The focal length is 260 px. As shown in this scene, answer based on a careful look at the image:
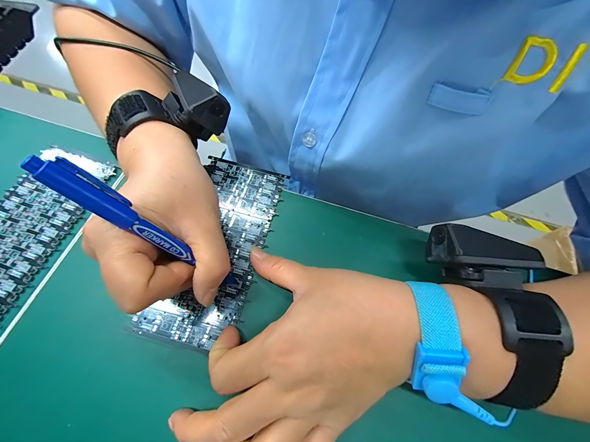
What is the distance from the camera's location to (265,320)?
203 mm

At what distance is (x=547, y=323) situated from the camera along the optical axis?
5.47 inches

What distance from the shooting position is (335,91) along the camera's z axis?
0.189 meters

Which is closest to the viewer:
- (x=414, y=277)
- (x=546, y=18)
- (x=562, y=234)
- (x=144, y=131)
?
(x=546, y=18)

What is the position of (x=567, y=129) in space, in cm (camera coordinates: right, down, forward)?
(17.4, -5.9, 16.8)

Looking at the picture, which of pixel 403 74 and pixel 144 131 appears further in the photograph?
pixel 144 131

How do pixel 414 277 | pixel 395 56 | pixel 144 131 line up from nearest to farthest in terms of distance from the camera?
pixel 395 56, pixel 144 131, pixel 414 277

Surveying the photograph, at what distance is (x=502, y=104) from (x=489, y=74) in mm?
19

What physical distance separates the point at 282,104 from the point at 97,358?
0.233 m

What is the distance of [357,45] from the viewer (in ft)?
0.559

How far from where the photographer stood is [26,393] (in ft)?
0.584

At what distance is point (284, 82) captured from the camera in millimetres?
193

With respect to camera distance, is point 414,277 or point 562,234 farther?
point 562,234

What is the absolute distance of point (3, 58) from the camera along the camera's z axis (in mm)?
305

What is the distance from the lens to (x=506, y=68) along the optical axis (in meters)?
0.145

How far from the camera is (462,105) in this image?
158mm

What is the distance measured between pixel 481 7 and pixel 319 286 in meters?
0.174

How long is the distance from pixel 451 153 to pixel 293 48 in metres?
0.129

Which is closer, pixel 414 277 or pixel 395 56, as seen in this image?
pixel 395 56

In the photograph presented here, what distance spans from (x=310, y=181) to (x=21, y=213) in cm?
25.7

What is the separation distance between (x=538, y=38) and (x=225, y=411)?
0.259 meters

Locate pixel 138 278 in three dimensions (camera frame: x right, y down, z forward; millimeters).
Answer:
(-81, 30, 137)

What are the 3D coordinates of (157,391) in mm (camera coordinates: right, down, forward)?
(-96, 119, 184)
